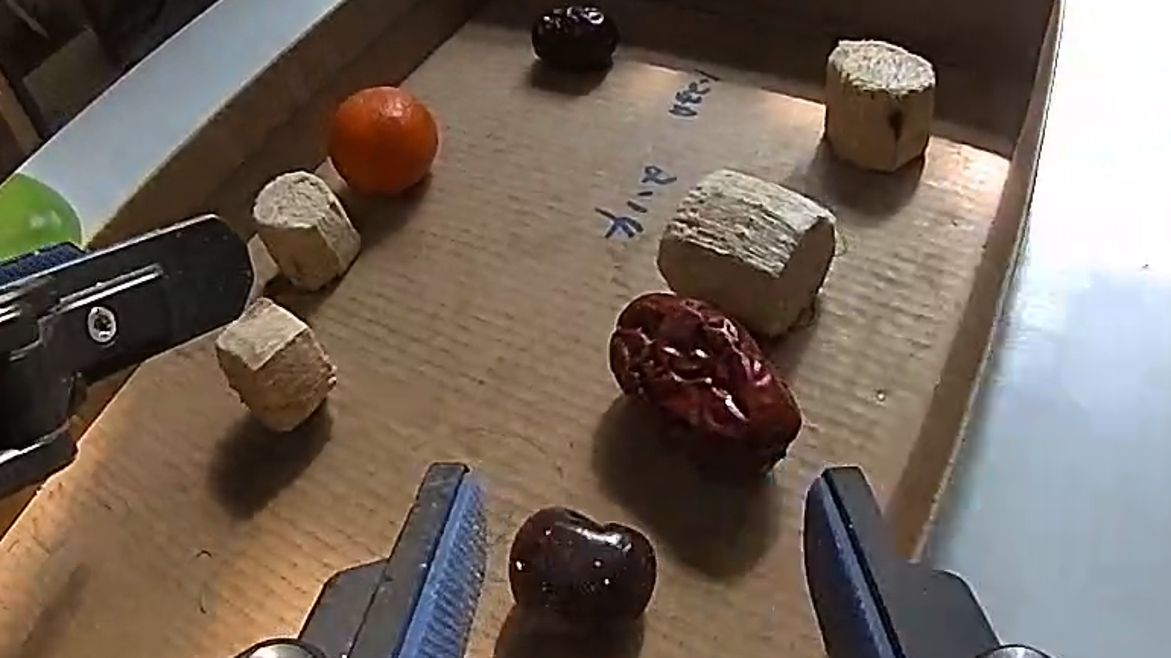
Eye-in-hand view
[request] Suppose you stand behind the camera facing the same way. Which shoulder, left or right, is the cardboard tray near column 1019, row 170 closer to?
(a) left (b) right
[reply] (b) right
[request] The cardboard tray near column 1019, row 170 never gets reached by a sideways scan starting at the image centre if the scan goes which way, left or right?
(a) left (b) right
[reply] (a) left
